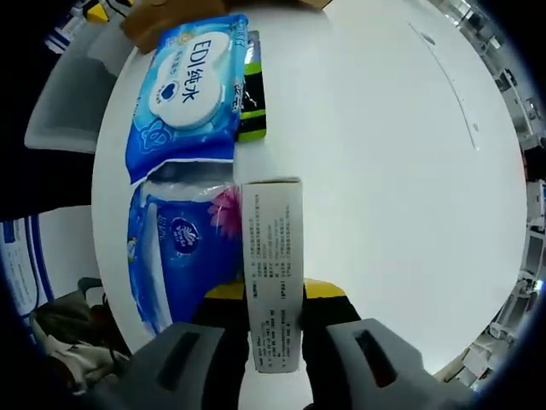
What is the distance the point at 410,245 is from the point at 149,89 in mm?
290

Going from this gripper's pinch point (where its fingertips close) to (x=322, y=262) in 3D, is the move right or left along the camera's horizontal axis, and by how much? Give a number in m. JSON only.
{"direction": "right", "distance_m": 0.028}

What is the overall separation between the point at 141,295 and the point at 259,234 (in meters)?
0.105

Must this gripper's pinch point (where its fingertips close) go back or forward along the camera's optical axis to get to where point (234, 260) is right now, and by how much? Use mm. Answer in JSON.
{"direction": "back", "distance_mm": 27}

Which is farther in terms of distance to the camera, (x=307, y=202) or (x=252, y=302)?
(x=307, y=202)

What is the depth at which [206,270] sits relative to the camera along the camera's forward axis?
9.3 cm

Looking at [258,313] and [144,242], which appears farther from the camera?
[144,242]

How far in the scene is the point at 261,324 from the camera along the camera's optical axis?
7.1 centimetres

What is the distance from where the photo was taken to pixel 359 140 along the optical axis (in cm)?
13.8

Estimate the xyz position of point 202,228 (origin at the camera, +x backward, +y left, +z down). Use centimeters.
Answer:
(-9.6, 4.0, 1.5)

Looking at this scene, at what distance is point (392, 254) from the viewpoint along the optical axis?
0.432 feet

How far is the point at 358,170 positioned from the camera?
0.137 metres

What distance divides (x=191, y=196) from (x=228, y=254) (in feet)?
0.132

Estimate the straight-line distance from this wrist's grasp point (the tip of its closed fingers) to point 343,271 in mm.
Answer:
47

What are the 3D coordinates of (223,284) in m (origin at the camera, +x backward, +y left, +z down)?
(-0.093, 0.029, 0.048)

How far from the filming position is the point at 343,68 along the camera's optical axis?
141 millimetres

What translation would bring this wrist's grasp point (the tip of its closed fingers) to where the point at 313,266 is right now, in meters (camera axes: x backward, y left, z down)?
(-0.008, -0.021, -0.004)

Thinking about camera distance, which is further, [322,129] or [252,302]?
[322,129]

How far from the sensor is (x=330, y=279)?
13.5 centimetres

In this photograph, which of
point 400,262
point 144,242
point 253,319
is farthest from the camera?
point 400,262

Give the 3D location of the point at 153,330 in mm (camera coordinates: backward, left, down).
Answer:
(-88, 93, 99)

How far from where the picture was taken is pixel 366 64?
13.9 cm

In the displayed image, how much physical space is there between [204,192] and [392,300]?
0.191 m

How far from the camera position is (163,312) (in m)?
0.087

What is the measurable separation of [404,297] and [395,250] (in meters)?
0.059

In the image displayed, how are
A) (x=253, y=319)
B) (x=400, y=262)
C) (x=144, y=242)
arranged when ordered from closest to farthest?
(x=253, y=319) < (x=144, y=242) < (x=400, y=262)

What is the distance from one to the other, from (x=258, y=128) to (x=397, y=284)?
0.192 meters
